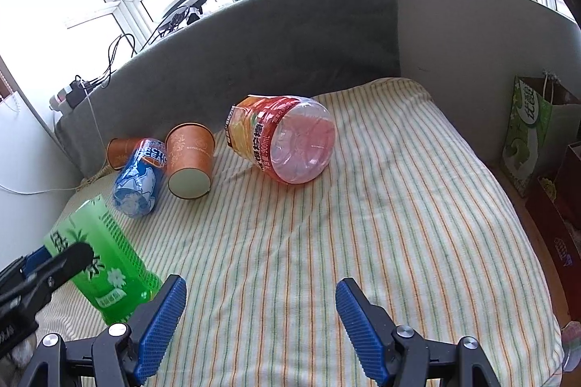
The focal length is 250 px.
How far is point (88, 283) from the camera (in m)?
0.144
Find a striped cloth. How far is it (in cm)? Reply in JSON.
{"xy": [260, 384], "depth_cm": 13.4}
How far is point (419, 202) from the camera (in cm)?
16.5
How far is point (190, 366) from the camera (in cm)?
15.7
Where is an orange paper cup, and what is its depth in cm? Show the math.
Location: (190, 142)
Edge pixels: (166, 161), (212, 161)
Apparent size = 212 - 166 = 46 px
Real size ≈ 5.5 cm
Depth = focal length * real size / apparent size = 250 * 5.5 / 46 = 29.9 cm
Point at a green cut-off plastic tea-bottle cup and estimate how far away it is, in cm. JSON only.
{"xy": [116, 282], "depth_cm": 15.5}
